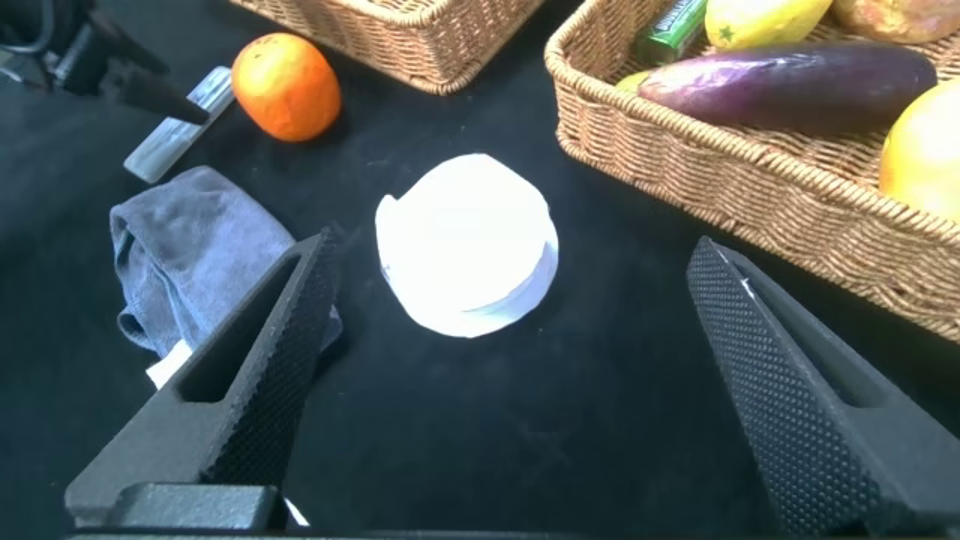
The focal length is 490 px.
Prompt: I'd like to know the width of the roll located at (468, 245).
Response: About 10.0 cm.

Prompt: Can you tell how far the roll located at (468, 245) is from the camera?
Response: About 27.1 cm.

